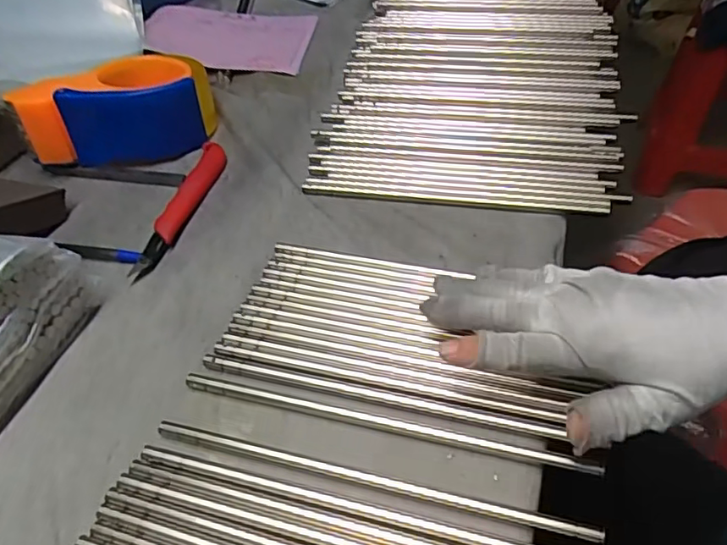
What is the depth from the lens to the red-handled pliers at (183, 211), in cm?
42.9
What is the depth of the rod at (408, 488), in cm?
27.9
